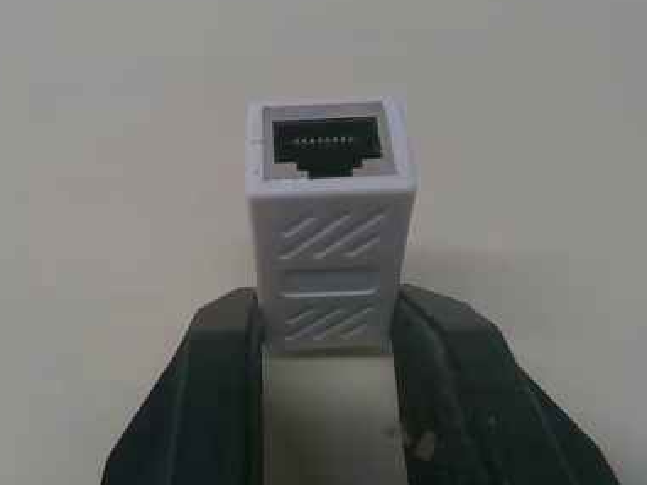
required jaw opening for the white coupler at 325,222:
2 cm
